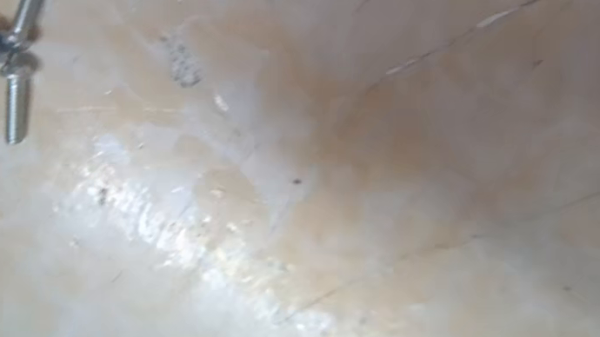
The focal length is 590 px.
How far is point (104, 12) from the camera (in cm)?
18.3
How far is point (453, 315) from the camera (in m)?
0.179
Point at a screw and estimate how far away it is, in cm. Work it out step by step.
Position in the image: (20, 67)
Edge pixels: (7, 142), (21, 52)
Size in pixels = sqrt((21 - 7)^2 + (142 - 52)^2) = 91 px
Actual size: about 2.8 cm
Distance from the camera = focal length * actual size / size in pixels = 590 * 2.8 / 91 = 18.2 cm
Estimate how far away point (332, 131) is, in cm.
17.8
